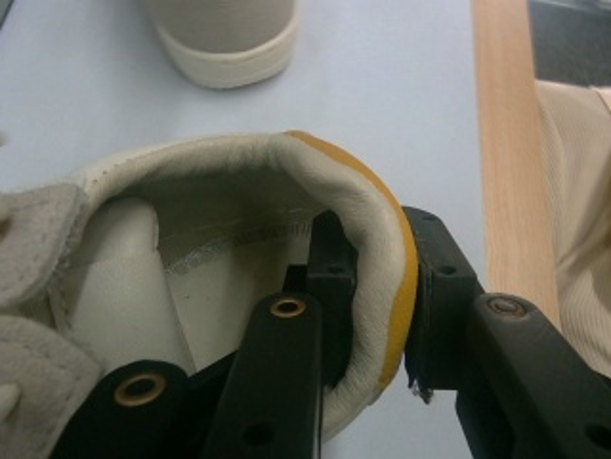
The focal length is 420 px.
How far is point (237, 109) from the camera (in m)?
0.181
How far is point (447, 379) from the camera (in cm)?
7.8
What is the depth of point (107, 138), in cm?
17.1
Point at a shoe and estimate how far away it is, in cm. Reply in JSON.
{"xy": [228, 39], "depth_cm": 15.9}
